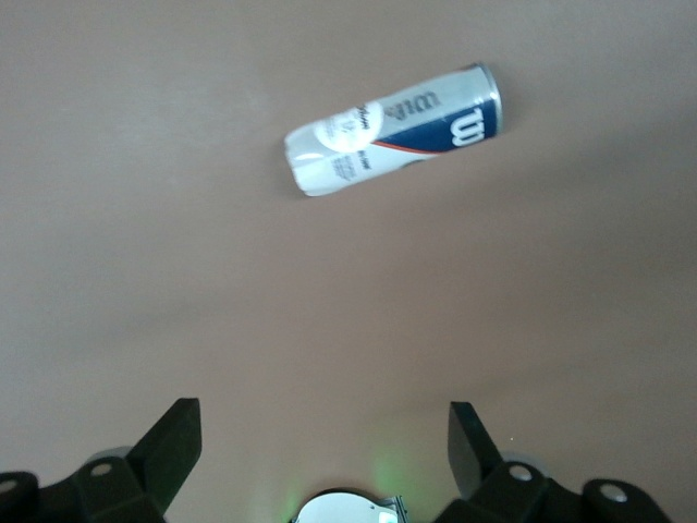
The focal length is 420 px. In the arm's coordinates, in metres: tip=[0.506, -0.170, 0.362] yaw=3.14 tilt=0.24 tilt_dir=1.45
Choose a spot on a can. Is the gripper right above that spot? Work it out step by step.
Can: pixel (437, 117)
Where the gripper would land: (351, 218)
Error right in the image ≈ 0.088 m
Error up in the image ≈ 0.114 m
Image right, in the arm's axes = (cos(yaw), sin(yaw)) = (cos(3.14), sin(3.14)) = (-1.000, 0.002)
Image up, in the arm's axes = (-sin(yaw), cos(yaw)) = (-0.002, -1.000)
Move = error right × image right + error up × image up = 0.088 × (-1.000, 0.002) + 0.114 × (-0.002, -1.000) = (-0.088, -0.114) m
New position = tip + move = (0.506, -0.170) + (-0.088, -0.114) = (0.418, -0.284) m
Length of the move = √((-0.088)² + (-0.114)²) = 0.144 m
Lined up (within 0.02 m)? 0.144 ≥ 0.02, so no
